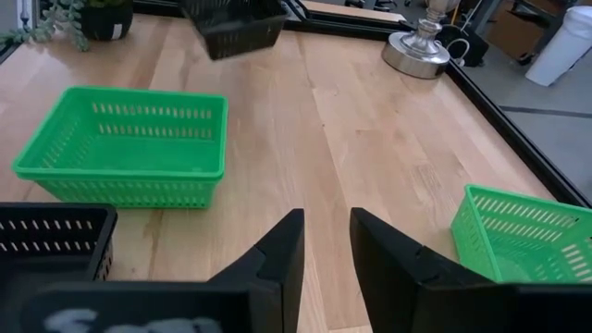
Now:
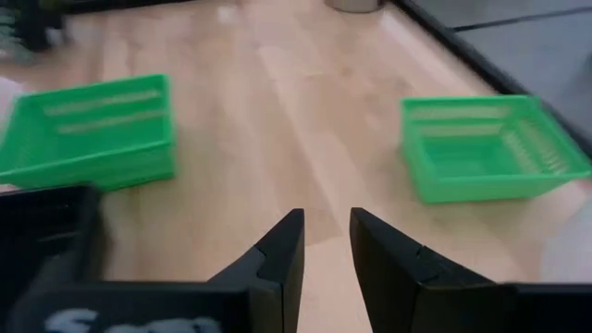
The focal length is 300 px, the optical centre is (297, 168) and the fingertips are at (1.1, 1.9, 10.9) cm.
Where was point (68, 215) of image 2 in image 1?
[87, 235]
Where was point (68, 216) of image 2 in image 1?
[87, 236]
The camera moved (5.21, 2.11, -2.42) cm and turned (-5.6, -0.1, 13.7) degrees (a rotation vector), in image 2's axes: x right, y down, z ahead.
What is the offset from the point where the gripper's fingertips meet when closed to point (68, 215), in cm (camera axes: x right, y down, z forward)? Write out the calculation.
Match in image 1: (87, 235)
Lens distortion: small
Without the rotation = (87, 235) rotated by (5.6, 0.1, -13.7) degrees = (111, 251)
Parallax in x = 111 - 68 = 43 px
Pixels from centre = 111 - 297 = -186 px
Depth = (focal length * move right - pixels from centre * move ahead) / parallax = (300 * 5.21 - (-186) * (-2.42)) / 43 = (1563 - 450.12) / 43 = 1112.88 / 43 = 25.9 cm
Right of the camera ~ -20.0 cm
Down from the camera ~ 4.1 cm
Offset = (right, down, depth) - fingertips = (-20.0, 4.1, 25.9) - (1.1, 1.9, 10.9) = (-21.1, 2.2, 15.0) cm
Would closing now pinch that exact spot? no
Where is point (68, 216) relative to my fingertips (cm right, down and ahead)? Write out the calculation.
Match in image 1: (87, 236)
Lens distortion: small
Without the rotation = (87, 236) rotated by (5.6, 0.1, -13.7) degrees = (111, 252)
Parallax in x = 111 - 68 = 43 px
Pixels from centre = 111 - 297 = -186 px
Depth = (focal length * move right - pixels from centre * move ahead) / parallax = (300 * 5.21 - (-186) * (-2.42)) / 43 = (1563 - 450.12) / 43 = 1112.88 / 43 = 25.9 cm
Right of the camera ~ -20.0 cm
Down from the camera ~ 4.2 cm
Offset = (right, down, depth) - fingertips = (-20.0, 4.2, 25.9) - (1.1, 1.9, 10.9) = (-21.1, 2.3, 15.0) cm
Would closing now pinch that exact spot? no
